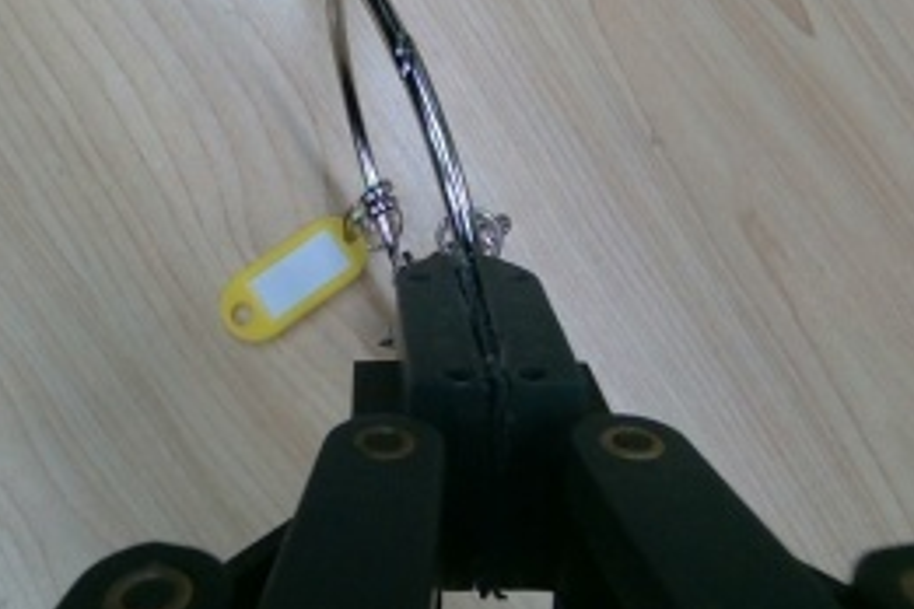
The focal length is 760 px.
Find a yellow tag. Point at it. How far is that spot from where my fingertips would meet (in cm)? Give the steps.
Where the fingertips would meet: pixel (454, 313), depth ≈ 11.2 cm
Yellow tag: pixel (309, 264), depth ≈ 22.7 cm
Forward = object depth - fingertip depth = 22.7 - 11.2 = 11.5 cm
Right of the fingertips ≈ -3.4 cm
Down from the fingertips ≈ -0.8 cm
Total distance = sqrt(forward^2 + right^2 + down^2) = sqrt(11.5^2 + (-3.4)^2 + (-0.8)^2) = 12.0 cm
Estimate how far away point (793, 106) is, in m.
0.239
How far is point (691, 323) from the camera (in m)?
0.232
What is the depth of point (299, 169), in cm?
22.9
